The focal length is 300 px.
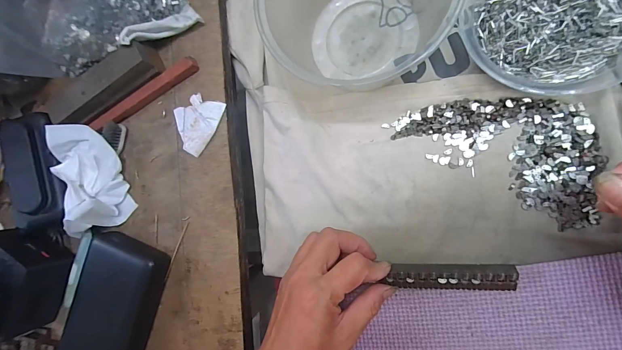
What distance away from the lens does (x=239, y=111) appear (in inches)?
11.53

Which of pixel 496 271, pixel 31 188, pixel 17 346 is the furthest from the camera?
pixel 17 346

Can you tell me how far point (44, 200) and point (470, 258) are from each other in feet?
1.19

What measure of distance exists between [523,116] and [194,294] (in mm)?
312

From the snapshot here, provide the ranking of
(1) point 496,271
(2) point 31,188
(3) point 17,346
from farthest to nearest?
(3) point 17,346 > (2) point 31,188 > (1) point 496,271

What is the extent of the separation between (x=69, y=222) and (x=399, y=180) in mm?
282

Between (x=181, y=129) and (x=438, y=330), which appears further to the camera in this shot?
(x=181, y=129)

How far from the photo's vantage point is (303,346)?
20.1 cm

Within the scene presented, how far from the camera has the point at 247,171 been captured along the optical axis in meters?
0.29

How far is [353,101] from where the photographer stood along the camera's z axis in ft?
0.92

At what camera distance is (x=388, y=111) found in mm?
271

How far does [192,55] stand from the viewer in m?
0.28

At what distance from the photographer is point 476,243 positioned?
23.9 centimetres

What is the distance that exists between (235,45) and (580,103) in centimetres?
29.4

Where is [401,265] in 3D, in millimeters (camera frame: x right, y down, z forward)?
(73, 73, 242)

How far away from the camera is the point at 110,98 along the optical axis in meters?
0.28

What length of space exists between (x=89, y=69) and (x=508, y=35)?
0.36 m

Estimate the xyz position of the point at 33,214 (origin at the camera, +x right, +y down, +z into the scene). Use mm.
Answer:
(-242, 35, 262)

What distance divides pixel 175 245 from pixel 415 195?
0.22 m

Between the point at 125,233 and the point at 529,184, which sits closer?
the point at 529,184

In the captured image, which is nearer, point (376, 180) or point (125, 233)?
point (376, 180)

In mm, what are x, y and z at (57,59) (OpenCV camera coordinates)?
(-232, -106, 275)

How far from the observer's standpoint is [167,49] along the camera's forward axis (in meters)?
0.29
